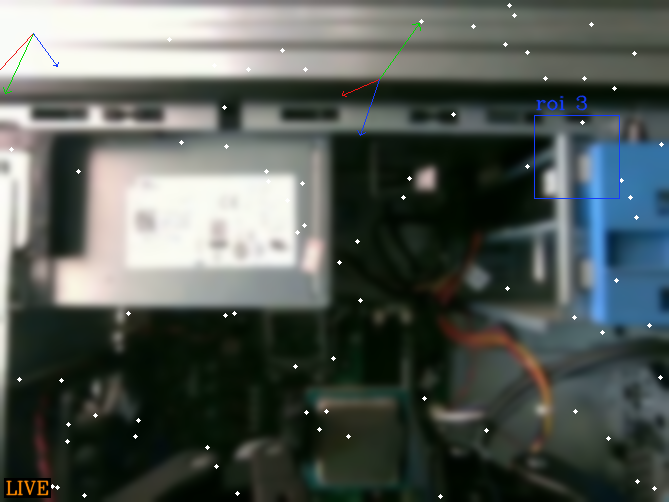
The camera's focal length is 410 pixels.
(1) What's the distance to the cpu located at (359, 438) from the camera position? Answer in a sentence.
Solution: The range from the camera to the cpu located at (359, 438) is 148 mm.
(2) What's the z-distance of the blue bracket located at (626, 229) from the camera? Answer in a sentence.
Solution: The camera is separated from the blue bracket located at (626, 229) by 182 mm.
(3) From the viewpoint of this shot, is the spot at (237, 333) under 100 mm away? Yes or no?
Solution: no
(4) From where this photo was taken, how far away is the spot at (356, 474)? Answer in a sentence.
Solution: The camera sees the spot at (356, 474) at a depth of 148 mm.
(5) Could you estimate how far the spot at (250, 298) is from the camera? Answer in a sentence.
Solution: The spot at (250, 298) appears at a camera distance of 192 mm.
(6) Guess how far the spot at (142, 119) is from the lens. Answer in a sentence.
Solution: Measured from the camera, the spot at (142, 119) is 184 mm away.
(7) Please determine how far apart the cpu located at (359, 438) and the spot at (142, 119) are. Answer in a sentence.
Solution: Measured in 3D, the distance from the cpu located at (359, 438) to the spot at (142, 119) is 162 mm.
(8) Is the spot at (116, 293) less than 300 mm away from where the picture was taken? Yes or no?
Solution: yes
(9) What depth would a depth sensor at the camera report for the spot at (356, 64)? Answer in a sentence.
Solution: In this image, the depth of the spot at (356, 64) is roughly 181 mm.
